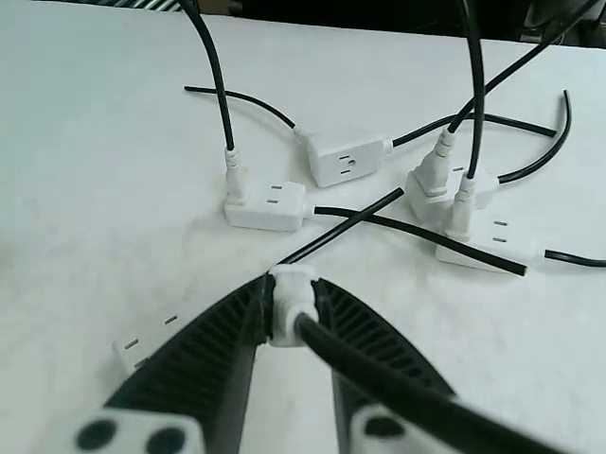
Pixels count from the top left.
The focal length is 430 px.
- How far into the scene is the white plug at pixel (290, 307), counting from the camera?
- 11.7 cm.
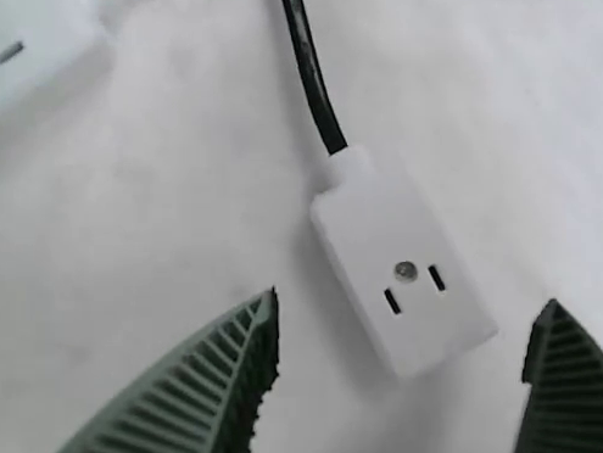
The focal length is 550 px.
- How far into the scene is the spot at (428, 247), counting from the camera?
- 13.4 cm.
